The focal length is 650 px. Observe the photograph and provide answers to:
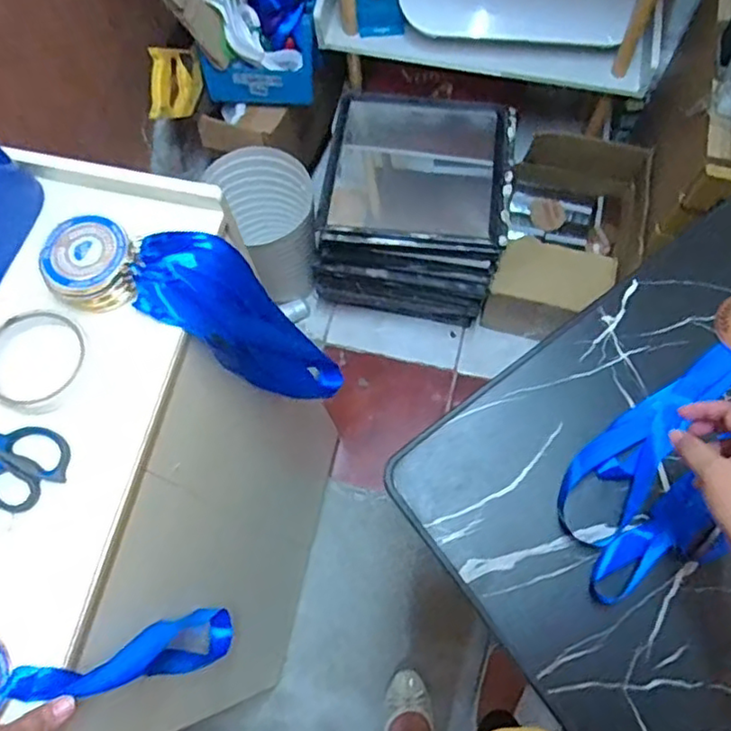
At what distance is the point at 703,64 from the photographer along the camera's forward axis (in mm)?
1094

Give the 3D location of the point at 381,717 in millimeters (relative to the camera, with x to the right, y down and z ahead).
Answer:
(36, 653, 1209)

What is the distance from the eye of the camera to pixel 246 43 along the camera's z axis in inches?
49.75

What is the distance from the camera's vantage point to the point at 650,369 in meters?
0.687

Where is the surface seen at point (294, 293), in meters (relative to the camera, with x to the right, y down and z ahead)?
(-0.154, -0.162, 1.483)

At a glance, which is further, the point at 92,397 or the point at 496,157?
the point at 496,157

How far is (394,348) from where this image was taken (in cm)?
148.7

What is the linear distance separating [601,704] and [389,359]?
0.951 meters

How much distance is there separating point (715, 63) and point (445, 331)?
73.7cm

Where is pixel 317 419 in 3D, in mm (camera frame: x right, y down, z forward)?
(-90, 111, 1326)

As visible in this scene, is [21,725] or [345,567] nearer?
[21,725]

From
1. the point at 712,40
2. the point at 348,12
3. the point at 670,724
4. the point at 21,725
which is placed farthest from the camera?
the point at 348,12

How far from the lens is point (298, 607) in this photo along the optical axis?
1.277 meters

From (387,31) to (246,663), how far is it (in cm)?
112.7

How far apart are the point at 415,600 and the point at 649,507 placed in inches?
28.69

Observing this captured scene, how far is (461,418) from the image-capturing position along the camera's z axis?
26.36 inches

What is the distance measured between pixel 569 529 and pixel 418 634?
0.712 meters

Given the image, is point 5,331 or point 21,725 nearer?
point 21,725

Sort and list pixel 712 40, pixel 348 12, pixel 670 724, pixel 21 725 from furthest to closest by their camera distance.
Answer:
pixel 348 12
pixel 712 40
pixel 670 724
pixel 21 725

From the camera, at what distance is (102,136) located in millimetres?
1253

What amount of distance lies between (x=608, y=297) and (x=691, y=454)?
0.878ft

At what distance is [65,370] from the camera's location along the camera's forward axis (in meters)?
0.583

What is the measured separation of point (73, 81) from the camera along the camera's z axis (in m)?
1.130
